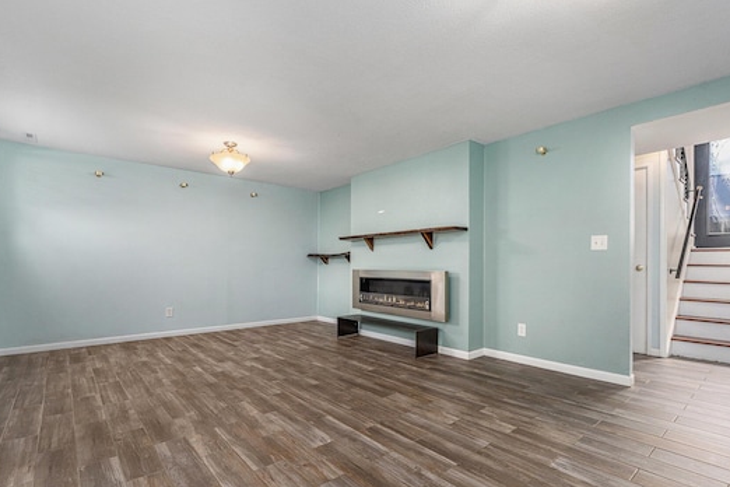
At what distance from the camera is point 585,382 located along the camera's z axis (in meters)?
2.94

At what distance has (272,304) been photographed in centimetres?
617

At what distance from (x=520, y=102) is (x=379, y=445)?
2.91m

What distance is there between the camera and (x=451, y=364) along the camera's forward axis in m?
3.56

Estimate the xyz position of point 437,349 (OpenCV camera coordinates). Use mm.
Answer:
(875, 1276, 4075)

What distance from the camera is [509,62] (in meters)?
2.42

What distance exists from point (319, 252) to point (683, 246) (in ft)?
18.3

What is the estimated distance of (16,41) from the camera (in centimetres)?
239

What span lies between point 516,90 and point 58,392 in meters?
4.50

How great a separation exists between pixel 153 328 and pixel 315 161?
3292 millimetres

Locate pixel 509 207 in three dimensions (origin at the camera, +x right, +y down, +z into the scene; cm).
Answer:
(162, -39, 381)

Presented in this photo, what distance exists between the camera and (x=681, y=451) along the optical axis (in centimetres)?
180

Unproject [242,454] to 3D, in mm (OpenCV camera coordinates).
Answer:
(-676, 1177, 1923)

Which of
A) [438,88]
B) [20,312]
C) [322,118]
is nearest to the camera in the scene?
[438,88]

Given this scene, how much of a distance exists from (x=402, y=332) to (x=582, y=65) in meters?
3.40

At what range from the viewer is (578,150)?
10.8ft

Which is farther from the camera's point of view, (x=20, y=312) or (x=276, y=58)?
(x=20, y=312)

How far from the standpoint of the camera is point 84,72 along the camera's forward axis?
107 inches

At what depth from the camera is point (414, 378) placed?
313 centimetres

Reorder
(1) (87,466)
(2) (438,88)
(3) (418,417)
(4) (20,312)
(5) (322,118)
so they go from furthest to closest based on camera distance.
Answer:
(4) (20,312) > (5) (322,118) > (2) (438,88) > (3) (418,417) > (1) (87,466)

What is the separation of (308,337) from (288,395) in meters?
2.21

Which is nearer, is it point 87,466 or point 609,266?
point 87,466
